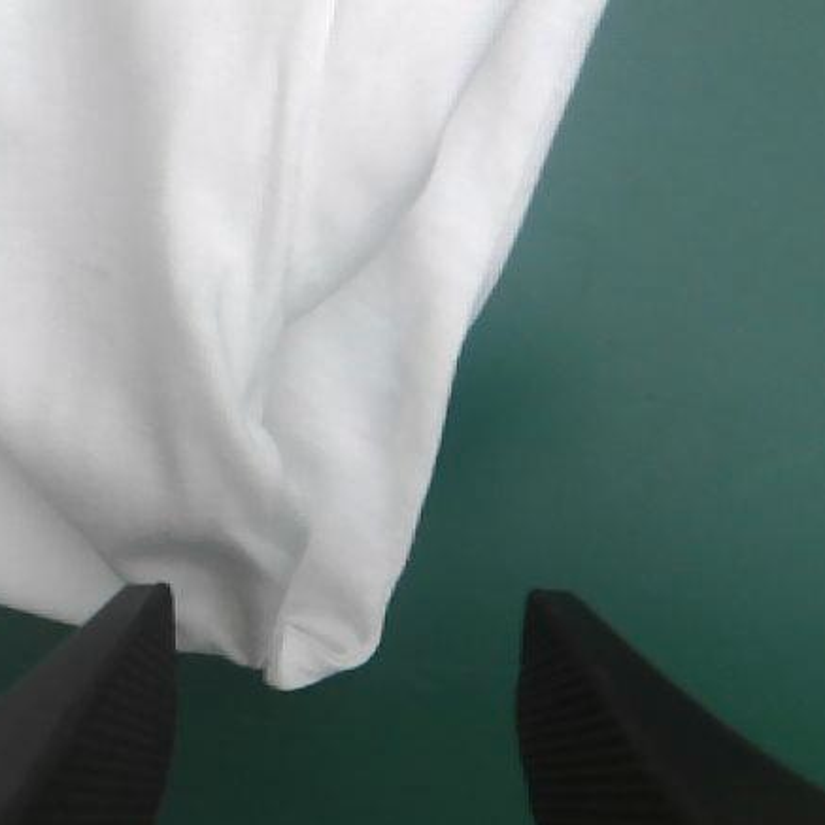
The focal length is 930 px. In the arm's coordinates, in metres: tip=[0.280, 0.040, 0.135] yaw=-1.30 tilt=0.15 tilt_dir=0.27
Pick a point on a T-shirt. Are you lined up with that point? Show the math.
T-shirt: pixel (112, 284)
Spot straight below the gripper: (344, 526)
Offset right in the image: about -0.037 m
Offset up in the image: about 0.045 m
Image right, in the arm's axes = (cos(yaw), sin(yaw)) = (cos(-1.30), sin(-1.30)) = (0.267, -0.964)
Image up, in the arm's axes = (-sin(yaw), cos(yaw)) = (0.964, 0.267)
Move = offset right * image right + offset up * image up = -0.037 * (0.267, -0.964) + 0.045 * (0.964, 0.267) = (0.034, 0.048) m
Goal = tip + move = (0.280, 0.040) + (0.034, 0.048) = (0.314, 0.088) m
Length of the move = sqrt(0.034^2 + 0.048^2) = 0.059 m
Lined up (within 0.02 m)? 0.059 >= 0.02, so no
